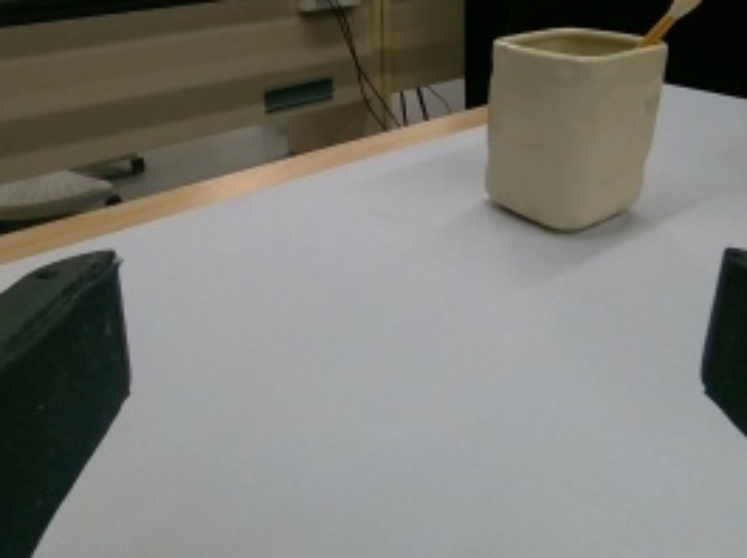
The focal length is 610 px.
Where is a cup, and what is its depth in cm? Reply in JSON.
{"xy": [576, 77], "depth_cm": 32.8}
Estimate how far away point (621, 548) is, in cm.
19.1
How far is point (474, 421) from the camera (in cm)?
24.3
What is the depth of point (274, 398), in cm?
25.9
